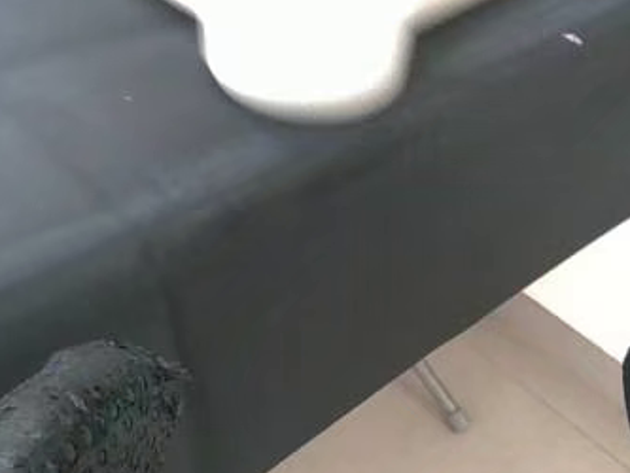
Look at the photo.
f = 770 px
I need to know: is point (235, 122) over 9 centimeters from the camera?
Yes.
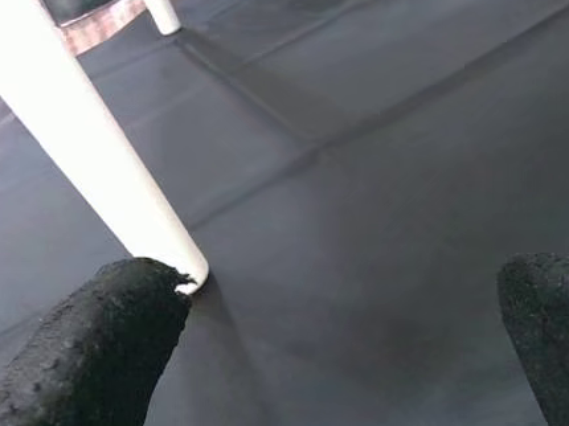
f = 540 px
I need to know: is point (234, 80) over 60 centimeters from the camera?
No.
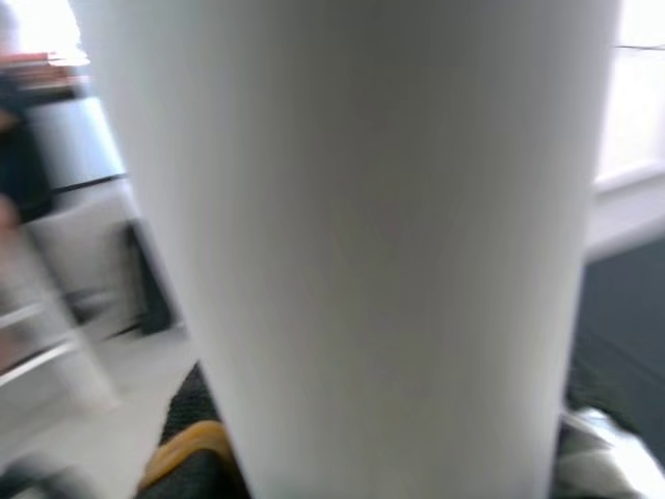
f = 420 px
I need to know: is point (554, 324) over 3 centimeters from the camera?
Yes.
